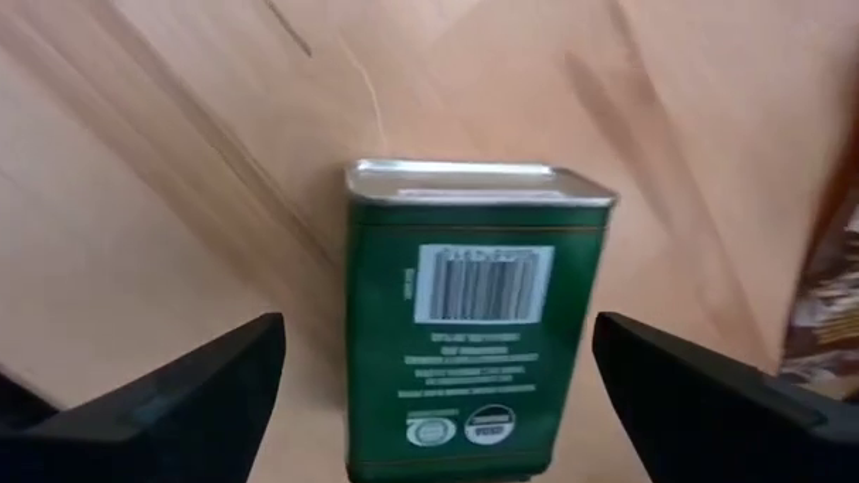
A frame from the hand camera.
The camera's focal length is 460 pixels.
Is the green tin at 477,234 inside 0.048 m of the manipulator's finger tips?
yes
